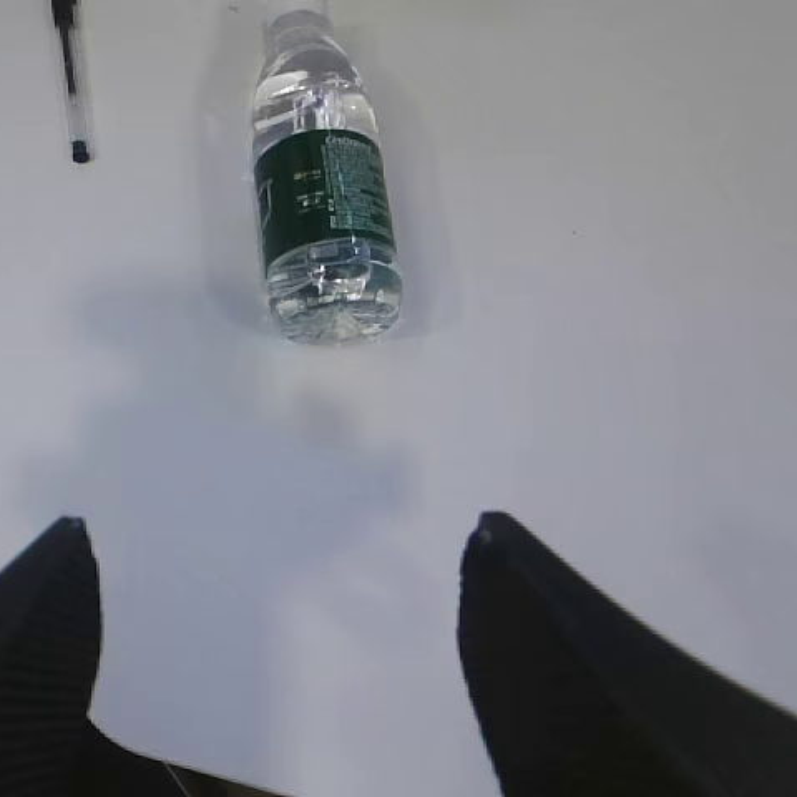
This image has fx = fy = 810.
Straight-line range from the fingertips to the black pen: 36.2 cm.
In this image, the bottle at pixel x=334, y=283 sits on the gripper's right.
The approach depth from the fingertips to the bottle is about 22.1 cm.
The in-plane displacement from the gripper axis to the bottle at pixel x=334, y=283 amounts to 2.8 cm right and 3.4 cm down.
